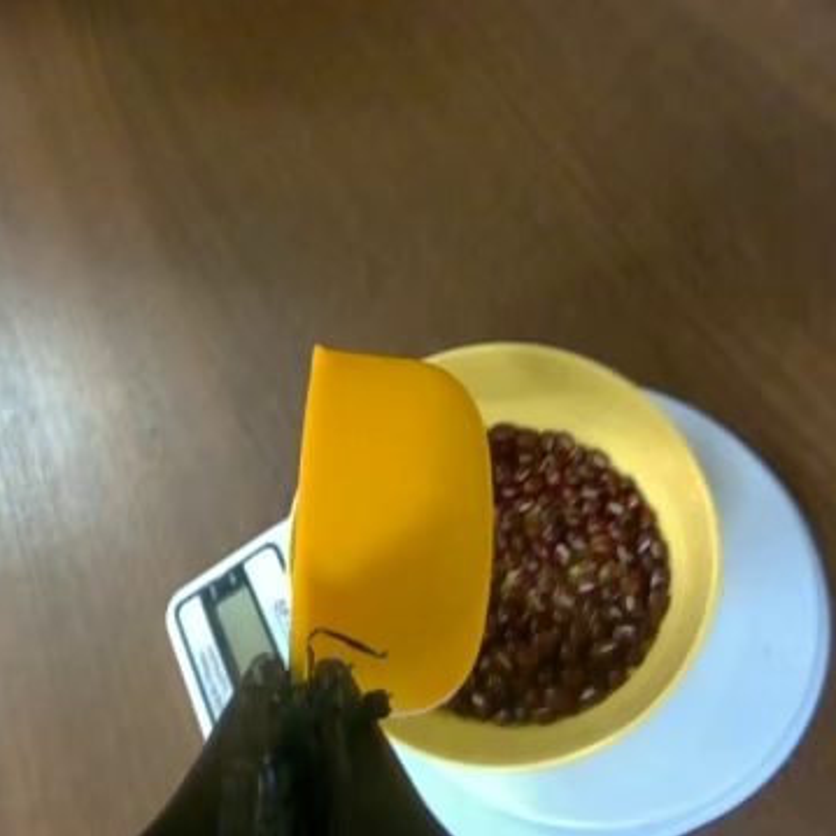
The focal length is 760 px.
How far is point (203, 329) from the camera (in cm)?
38.6
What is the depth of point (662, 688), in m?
0.18
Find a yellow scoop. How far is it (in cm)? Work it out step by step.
Position in the image: (394, 511)
Edges: (294, 523), (491, 543)
Apparent size = √((491 − 294)² + (543 − 523)²) = 198 px
Real size ≈ 3.0 cm
Depth = focal length × real size ÷ apparent size = 760 × 3.0 ÷ 198 = 11.5 cm
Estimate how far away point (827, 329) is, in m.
0.27
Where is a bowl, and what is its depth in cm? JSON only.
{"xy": [539, 387], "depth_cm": 23.6}
